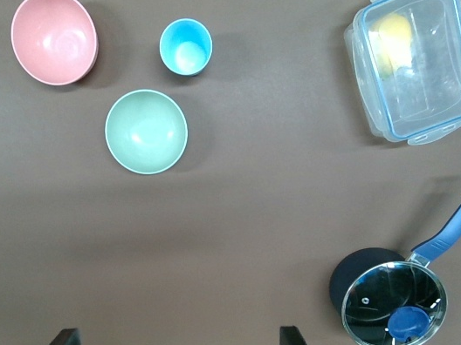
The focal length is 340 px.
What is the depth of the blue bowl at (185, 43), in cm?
53.1
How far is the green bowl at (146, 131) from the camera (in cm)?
54.9
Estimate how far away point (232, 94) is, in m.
0.578
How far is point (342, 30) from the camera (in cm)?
54.6
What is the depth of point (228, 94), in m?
0.578
